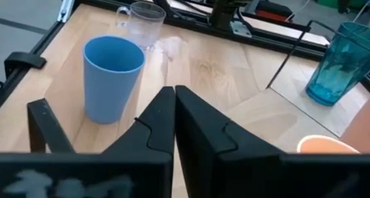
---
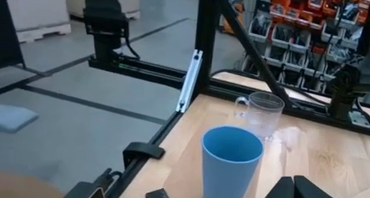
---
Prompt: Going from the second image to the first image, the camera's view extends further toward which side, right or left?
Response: right

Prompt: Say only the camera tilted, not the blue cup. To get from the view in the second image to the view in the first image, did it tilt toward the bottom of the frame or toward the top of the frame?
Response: toward the bottom of the frame

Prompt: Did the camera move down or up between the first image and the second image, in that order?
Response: up

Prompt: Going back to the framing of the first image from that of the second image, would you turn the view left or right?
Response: right

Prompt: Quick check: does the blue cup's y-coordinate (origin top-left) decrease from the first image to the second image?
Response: no

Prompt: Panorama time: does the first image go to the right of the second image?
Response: yes

